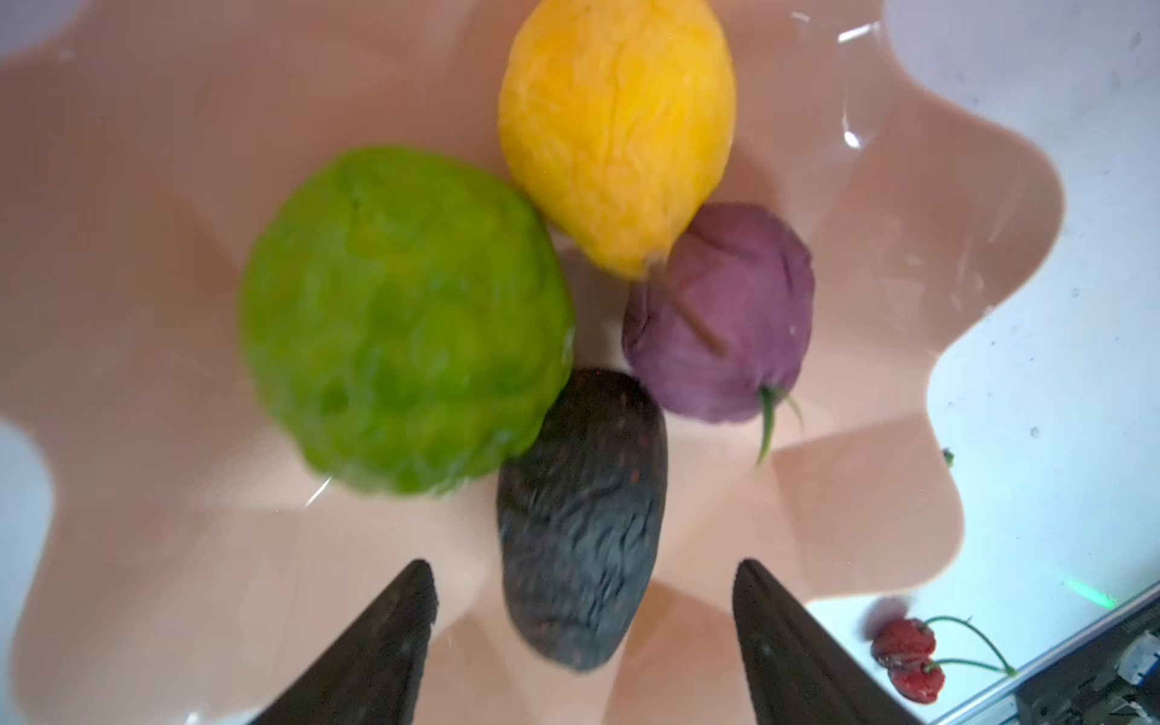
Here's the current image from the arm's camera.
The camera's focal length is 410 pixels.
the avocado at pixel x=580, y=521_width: 47 mm
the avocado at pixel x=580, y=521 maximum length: 84 mm
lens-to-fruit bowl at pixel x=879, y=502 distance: 133 mm
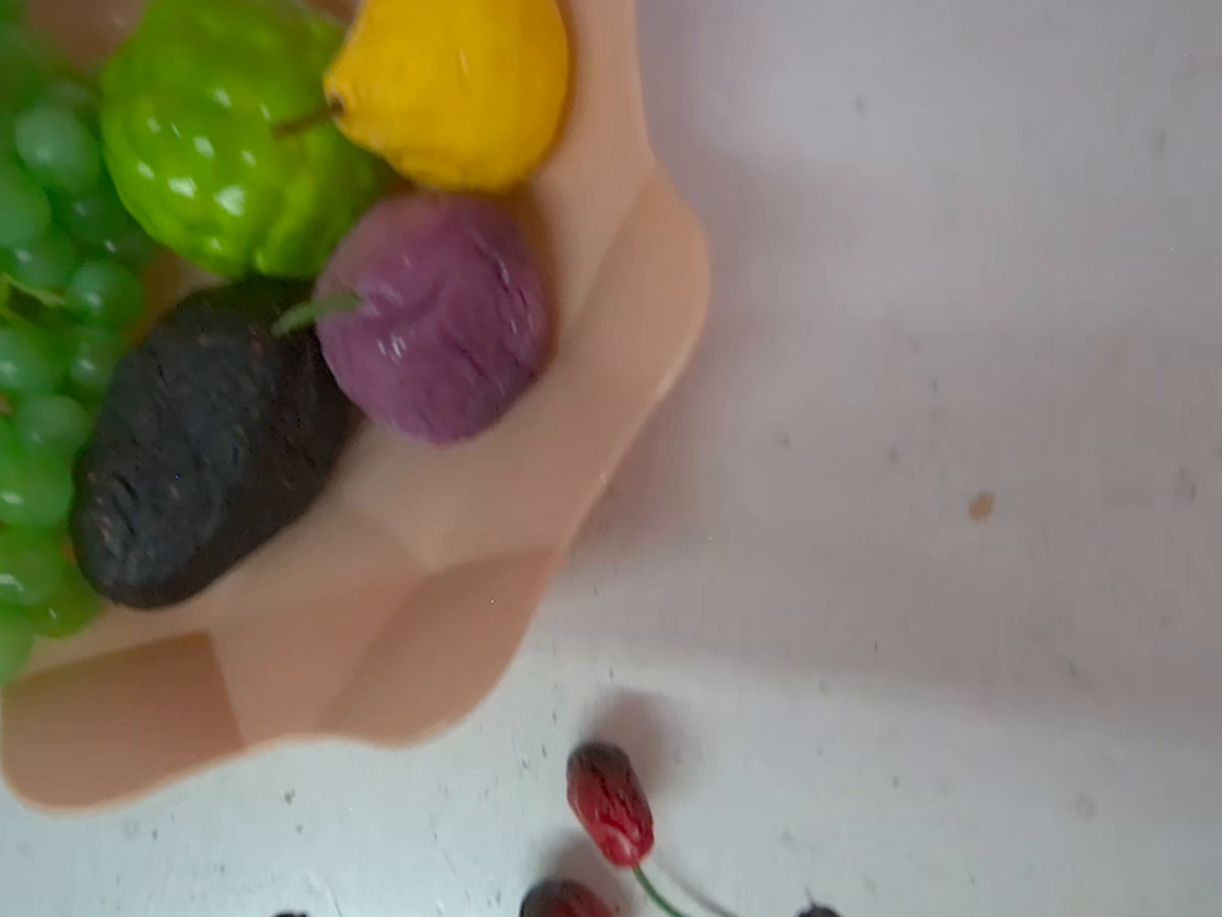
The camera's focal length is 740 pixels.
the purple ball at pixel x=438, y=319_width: 58 mm
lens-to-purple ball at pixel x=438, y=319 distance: 170 mm
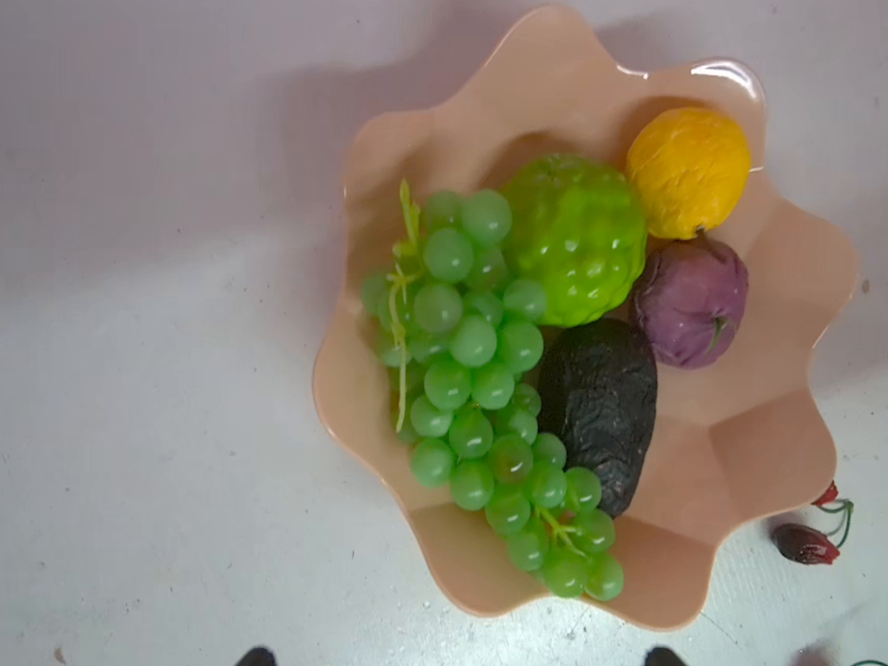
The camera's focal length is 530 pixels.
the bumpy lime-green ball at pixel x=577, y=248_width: 59 mm
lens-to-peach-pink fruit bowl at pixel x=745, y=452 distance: 265 mm
